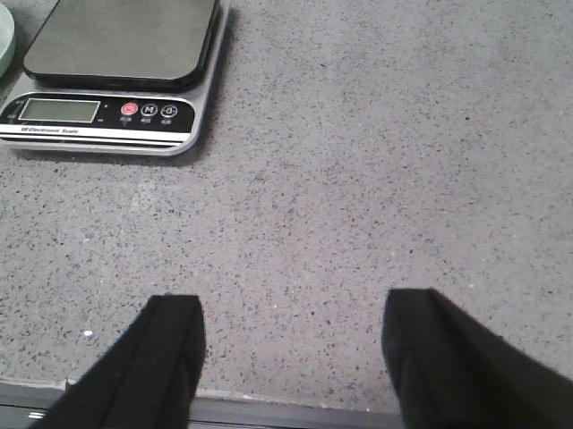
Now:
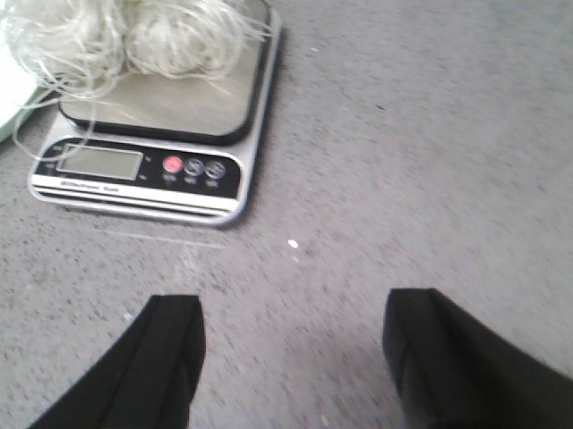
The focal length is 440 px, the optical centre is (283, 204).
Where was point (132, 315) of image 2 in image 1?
[89, 240]
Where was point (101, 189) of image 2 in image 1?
[61, 131]
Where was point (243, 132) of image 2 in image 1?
[197, 80]
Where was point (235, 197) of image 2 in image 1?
[189, 131]
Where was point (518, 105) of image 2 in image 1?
[446, 57]
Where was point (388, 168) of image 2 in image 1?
[331, 110]
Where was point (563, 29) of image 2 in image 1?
out of view
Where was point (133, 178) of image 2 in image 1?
[92, 121]
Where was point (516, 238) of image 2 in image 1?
[449, 156]
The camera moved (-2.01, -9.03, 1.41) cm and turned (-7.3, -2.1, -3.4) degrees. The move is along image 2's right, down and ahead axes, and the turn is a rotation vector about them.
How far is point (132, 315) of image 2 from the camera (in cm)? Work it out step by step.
Same point in image 1: (89, 240)
Lens distortion: small
With the camera's turn undone = (89, 240) rotated by (7.3, 2.1, 3.4) degrees = (108, 173)
Parallax in y = 173 - 315 = -142 px
Pixels from centre = 173 - 204 = -31 px
Depth = (focal length * move down - pixels from centre * move ahead) / parallax = (440 * (-9.03) - (-31) * 1.41) / (-142) = (-3973.2 - (-43.71)) / (-142) = -3929.49 / (-142) = 27.7 cm
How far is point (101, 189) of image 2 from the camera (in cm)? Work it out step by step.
Same point in image 1: (61, 131)
Lens distortion: small
With the camera's turn undone = (61, 131) rotated by (7.3, 2.1, 3.4) degrees = (81, 61)
Parallax in y = 61 - 189 = -128 px
Pixels from centre = 61 - 204 = -143 px
Depth = (focal length * move down - pixels from centre * move ahead) / parallax = (440 * (-9.03) - (-143) * 1.41) / (-128) = (-3973.2 - (-201.63)) / (-128) = -3771.57 / (-128) = 29.5 cm
